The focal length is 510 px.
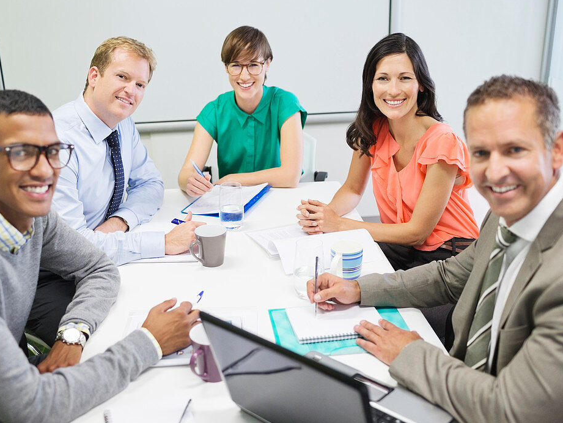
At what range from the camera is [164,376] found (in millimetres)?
1074

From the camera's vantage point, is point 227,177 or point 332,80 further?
point 332,80

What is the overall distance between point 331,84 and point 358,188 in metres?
1.71

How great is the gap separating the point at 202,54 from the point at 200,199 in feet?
5.62

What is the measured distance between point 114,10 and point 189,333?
301 centimetres

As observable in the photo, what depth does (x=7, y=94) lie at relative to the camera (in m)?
1.00

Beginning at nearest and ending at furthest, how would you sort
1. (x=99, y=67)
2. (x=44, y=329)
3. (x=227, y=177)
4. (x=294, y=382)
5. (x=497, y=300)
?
(x=294, y=382)
(x=497, y=300)
(x=44, y=329)
(x=99, y=67)
(x=227, y=177)

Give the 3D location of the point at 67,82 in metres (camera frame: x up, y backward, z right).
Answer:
(0.91, -3.52, -1.51)

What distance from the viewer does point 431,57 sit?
377 cm

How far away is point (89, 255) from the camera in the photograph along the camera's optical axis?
4.66 feet

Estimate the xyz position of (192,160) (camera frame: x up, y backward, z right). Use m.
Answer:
(0.26, -2.57, -0.46)

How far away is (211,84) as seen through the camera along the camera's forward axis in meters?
3.64

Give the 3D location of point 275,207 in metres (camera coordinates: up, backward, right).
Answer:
(0.02, -2.15, -0.03)

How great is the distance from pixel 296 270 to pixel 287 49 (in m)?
2.55

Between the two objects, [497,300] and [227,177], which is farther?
[227,177]

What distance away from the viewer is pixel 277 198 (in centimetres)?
229

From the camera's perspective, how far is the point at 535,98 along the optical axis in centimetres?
95

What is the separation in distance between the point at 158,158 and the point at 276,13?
1348 millimetres

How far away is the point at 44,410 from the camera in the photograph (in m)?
0.90

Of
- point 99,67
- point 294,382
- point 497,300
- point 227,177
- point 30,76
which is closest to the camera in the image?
point 294,382

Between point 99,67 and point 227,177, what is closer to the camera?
point 99,67

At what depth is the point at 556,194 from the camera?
963 mm

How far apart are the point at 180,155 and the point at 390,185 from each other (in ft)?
6.86
